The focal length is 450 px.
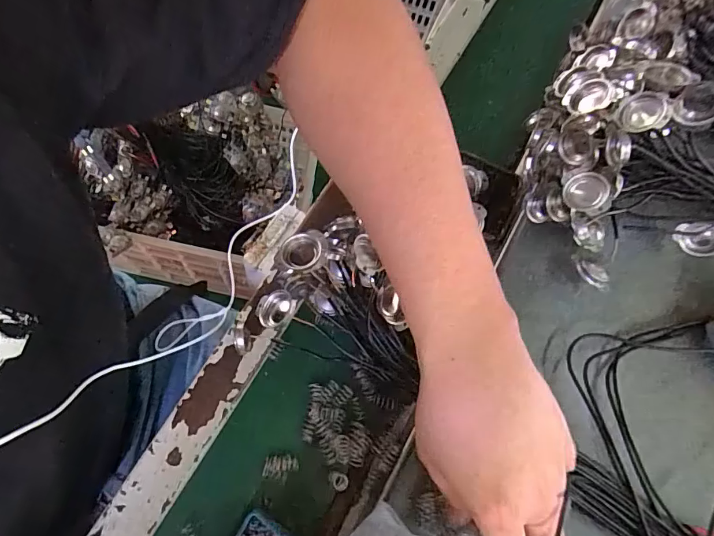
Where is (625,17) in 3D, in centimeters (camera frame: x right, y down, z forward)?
(23.7, -22.5, 42.6)

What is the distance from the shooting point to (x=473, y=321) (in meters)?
0.23

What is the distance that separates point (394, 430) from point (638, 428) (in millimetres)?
185

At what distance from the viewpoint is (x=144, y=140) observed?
772mm

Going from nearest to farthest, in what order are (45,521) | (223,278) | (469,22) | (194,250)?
(45,521) < (469,22) < (194,250) < (223,278)

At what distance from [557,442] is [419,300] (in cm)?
10.9

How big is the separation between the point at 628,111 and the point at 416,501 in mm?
319

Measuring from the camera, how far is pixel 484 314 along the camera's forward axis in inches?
9.31

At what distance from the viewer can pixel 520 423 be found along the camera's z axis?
0.795ft

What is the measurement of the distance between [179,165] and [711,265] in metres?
0.77

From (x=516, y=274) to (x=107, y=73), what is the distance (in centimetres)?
34.5

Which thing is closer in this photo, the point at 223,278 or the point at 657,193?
the point at 657,193

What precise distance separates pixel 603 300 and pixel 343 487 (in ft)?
0.85

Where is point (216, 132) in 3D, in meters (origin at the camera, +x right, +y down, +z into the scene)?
(-0.242, -0.233, 0.738)

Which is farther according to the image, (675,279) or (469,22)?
(469,22)

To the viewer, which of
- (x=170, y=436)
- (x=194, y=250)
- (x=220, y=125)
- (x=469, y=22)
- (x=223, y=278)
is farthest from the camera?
(x=223, y=278)

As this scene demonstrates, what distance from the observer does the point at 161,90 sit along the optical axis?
206mm

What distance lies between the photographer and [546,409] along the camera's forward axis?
25.1 cm

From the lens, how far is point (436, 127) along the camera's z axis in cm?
22.9

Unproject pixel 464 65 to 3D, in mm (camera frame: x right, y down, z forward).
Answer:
(121, -234, 527)

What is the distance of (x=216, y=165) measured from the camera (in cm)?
79.5

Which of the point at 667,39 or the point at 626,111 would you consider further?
the point at 667,39

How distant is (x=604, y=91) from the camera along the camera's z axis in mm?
370
